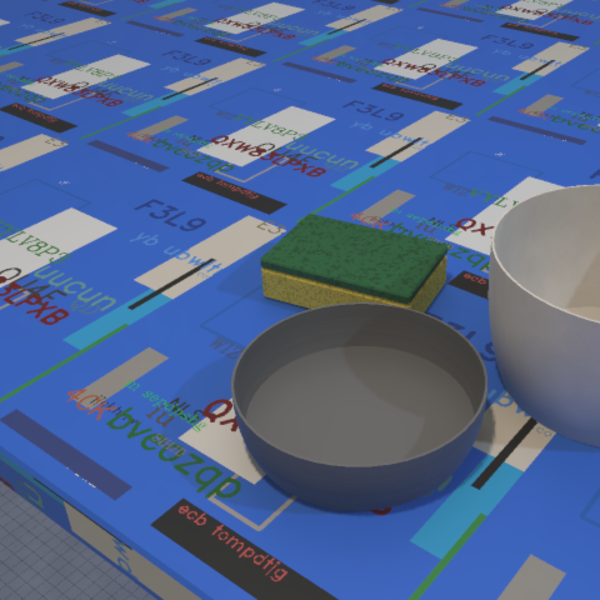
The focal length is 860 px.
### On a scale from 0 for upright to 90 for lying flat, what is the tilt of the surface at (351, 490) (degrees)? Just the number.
8

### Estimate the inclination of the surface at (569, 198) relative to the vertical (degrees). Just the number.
0

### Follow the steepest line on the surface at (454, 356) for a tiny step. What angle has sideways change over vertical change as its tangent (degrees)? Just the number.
8

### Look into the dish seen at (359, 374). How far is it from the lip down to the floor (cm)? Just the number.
2.5

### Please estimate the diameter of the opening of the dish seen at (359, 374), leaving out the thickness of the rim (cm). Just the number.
11.8

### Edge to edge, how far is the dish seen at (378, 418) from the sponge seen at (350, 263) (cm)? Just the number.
1.9

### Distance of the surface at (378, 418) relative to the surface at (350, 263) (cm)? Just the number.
11.4

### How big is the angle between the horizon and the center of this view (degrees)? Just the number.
34

